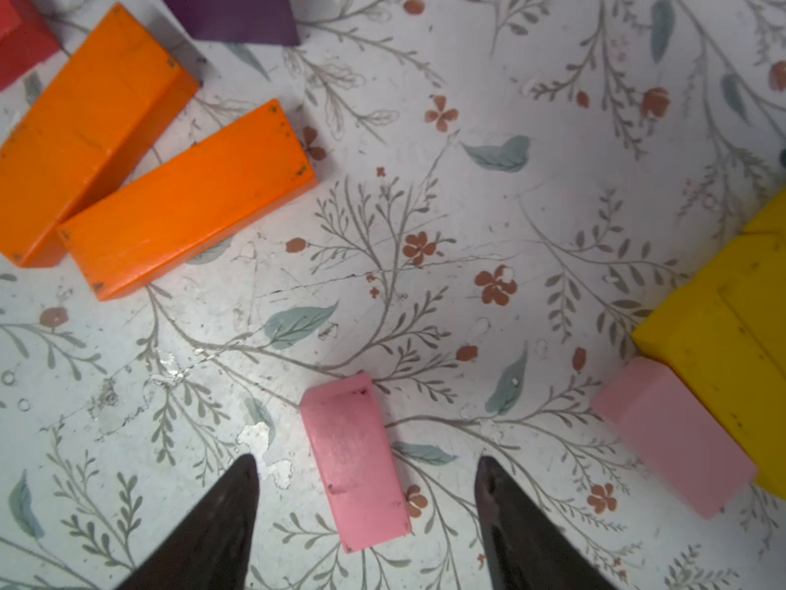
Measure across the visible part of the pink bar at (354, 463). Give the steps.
Actual size ≈ 2.9 cm
Opposite edges: (319, 474), (392, 452)
Apparent size = √((392 - 319)² + (474 - 452)²) = 76 px
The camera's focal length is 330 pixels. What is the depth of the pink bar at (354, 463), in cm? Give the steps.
Depth = focal length · actual size / apparent size = 330 · 2.9 / 76 = 12.6 cm
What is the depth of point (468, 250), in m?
0.14
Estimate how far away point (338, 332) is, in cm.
13.8
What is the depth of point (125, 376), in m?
0.14
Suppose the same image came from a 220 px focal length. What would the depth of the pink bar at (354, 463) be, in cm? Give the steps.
Depth = focal length · actual size / apparent size = 220 · 2.9 / 76 = 8.4 cm
